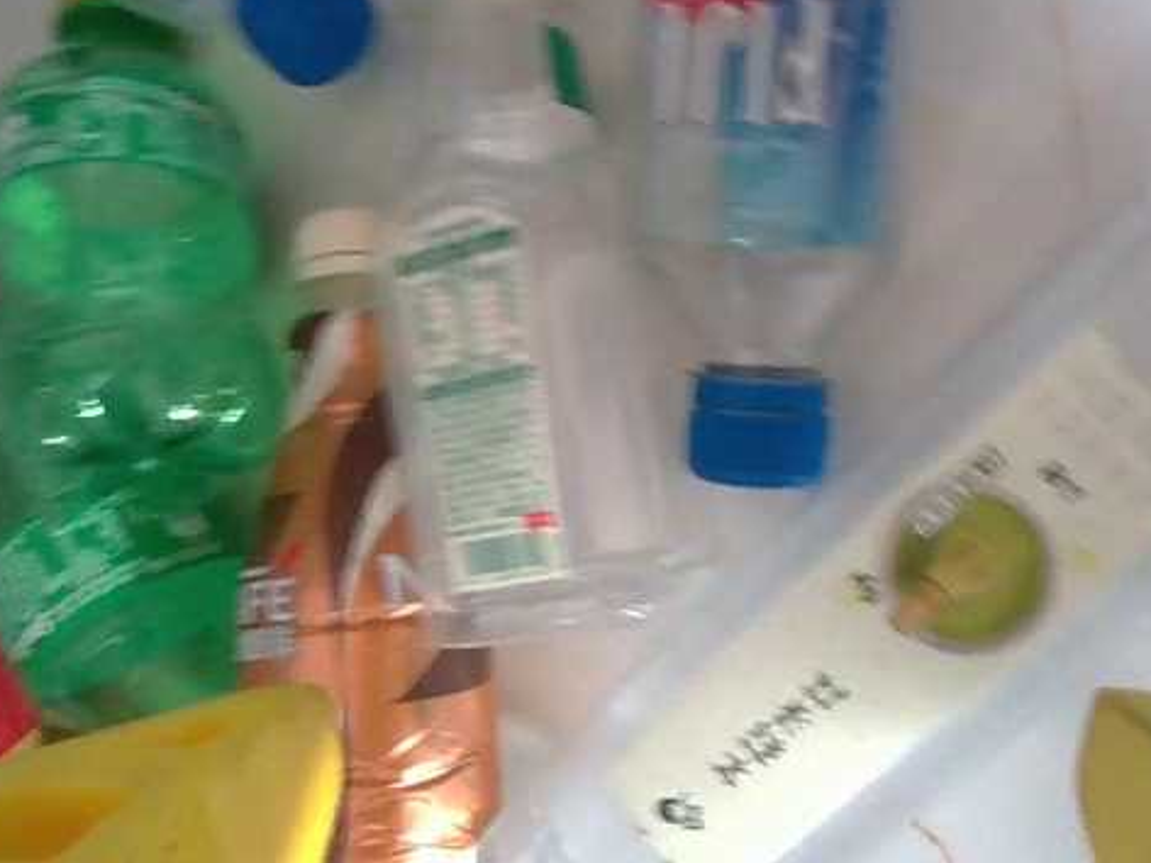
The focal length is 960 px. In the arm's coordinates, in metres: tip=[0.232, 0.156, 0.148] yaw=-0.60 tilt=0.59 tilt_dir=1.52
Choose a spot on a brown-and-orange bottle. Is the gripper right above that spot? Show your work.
Brown-and-orange bottle: pixel (327, 610)
Where the gripper would land: (860, 600)
Error right in the image ~ -0.116 m
Error up in the image ~ -0.010 m
Image right, in the arm's axes = (cos(yaw), sin(yaw)) = (cos(-0.60), sin(-0.60)) = (0.825, -0.565)
Image up, in the arm's axes = (-sin(yaw), cos(yaw)) = (0.565, 0.825)
Move = error right * image right + error up * image up = -0.116 * (0.825, -0.565) + (-0.010) * (0.565, 0.825) = (-0.101, 0.057) m
New position = tip + move = (0.232, 0.156) + (-0.101, 0.057) = (0.131, 0.213) m
Distance to move = sqrt((-0.101)**2 + 0.057**2) = 0.116 m
Lined up (within 0.02 m)? 0.116 >= 0.02, so no
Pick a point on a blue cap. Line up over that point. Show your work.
Blue cap: pixel (306, 13)
Where the gripper would land: (860, 600)
Error right in the image ~ -0.141 m
Error up in the image ~ 0.134 m
Image right, in the arm's axes = (cos(yaw), sin(yaw)) = (cos(-0.60), sin(-0.60)) = (0.825, -0.565)
Image up, in the arm's axes = (-sin(yaw), cos(yaw)) = (0.565, 0.825)
Move = error right * image right + error up * image up = -0.141 * (0.825, -0.565) + 0.134 * (0.565, 0.825) = (-0.041, 0.190) m
New position = tip + move = (0.232, 0.156) + (-0.041, 0.190) = (0.191, 0.346) m
Distance to move = sqrt((-0.041)**2 + 0.190**2) = 0.194 m
Lined up before moving (within 0.02 m)? 0.194 >= 0.02, so no
